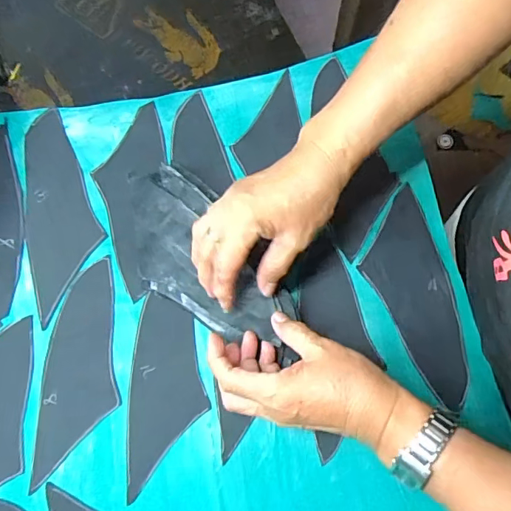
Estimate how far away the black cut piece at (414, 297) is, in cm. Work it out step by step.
Edge pixels: (383, 222), (460, 410)
Physical size: about 18.6 cm
Apparent size = sqrt((460 - 383)^2 + (410 - 222)^2) = 203 px
Focal length: about 470 px
Distance = focal length * physical size / apparent size = 470 * 18.6 / 203 = 43.1 cm
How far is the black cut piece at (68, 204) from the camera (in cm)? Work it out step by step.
Edge pixels: (54, 109), (43, 327)
Physical size: about 21.3 cm
Apparent size = sqrt((54 - 43)^2 + (327 - 109)^2) = 218 px
Distance = focal length * physical size / apparent size = 470 * 21.3 / 218 = 45.9 cm
